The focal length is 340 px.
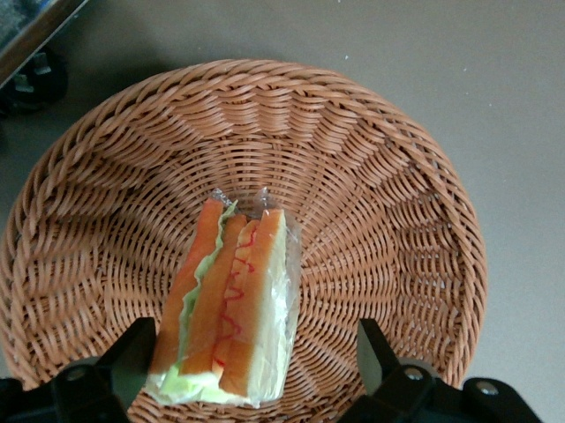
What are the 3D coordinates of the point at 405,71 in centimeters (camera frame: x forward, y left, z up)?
(24.3, -8.6, 10.3)

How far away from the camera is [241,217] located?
207 mm

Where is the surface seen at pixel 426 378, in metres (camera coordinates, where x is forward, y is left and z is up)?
(0.102, -0.043, -0.049)

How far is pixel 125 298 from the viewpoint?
23.8 centimetres

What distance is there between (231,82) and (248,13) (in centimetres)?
7.9

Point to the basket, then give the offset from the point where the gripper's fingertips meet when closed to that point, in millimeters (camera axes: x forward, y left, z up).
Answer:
[371, 176], offset (70, -71, 79)

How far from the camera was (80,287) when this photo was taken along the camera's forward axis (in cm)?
22.8

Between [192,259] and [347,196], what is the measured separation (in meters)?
0.117

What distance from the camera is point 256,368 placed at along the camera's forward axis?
0.132 m

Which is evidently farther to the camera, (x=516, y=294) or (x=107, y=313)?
(x=516, y=294)

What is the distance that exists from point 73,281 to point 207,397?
14.0 centimetres

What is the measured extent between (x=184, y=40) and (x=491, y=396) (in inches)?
9.63

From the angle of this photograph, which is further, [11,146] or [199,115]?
[11,146]

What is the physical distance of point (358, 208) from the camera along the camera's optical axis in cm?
24.1

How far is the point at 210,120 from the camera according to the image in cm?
20.7

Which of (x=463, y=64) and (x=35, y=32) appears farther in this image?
(x=463, y=64)

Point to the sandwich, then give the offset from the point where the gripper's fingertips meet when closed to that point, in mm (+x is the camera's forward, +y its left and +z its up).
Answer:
(230, 304), offset (-14, 12, 14)

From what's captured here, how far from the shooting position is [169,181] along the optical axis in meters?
0.228

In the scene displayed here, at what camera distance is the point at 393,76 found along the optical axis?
24.3 cm
